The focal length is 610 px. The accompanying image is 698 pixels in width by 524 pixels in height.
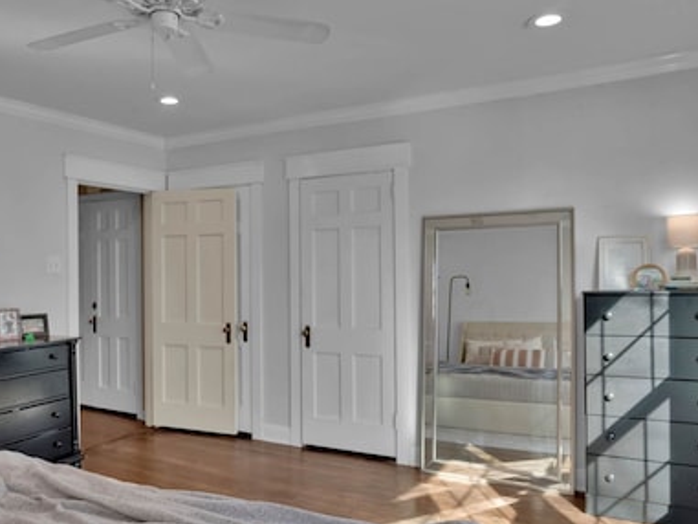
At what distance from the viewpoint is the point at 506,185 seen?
4198 millimetres

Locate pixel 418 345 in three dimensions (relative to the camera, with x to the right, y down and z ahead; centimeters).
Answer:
(49, 60, 443)

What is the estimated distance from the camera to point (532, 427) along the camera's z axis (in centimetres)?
408

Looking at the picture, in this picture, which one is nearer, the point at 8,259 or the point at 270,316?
the point at 8,259

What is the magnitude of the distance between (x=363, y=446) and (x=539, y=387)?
1.36 metres

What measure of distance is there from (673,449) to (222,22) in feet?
10.1

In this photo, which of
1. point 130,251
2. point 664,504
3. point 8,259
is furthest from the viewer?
point 130,251

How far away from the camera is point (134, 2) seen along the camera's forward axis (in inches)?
88.1

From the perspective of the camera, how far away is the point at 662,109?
3805 millimetres

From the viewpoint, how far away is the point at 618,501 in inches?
137

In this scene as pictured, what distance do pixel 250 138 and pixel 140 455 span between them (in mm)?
2685

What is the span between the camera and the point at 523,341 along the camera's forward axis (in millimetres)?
4118

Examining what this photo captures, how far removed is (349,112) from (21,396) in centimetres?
300

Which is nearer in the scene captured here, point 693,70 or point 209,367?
point 693,70

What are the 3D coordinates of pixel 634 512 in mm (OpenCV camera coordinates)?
(1534, 1358, 3434)

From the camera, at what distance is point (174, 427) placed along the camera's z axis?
17.1ft

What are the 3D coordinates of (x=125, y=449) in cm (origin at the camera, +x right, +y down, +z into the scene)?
(-177, 148, 464)

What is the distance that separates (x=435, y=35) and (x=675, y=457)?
8.38 feet

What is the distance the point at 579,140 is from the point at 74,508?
3507 millimetres

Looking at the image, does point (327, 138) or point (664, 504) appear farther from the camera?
point (327, 138)

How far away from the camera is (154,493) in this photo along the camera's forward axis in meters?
2.05

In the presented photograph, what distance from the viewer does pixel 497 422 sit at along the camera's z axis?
4190 mm

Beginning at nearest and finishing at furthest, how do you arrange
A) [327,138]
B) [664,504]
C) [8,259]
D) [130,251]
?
[664,504] → [8,259] → [327,138] → [130,251]
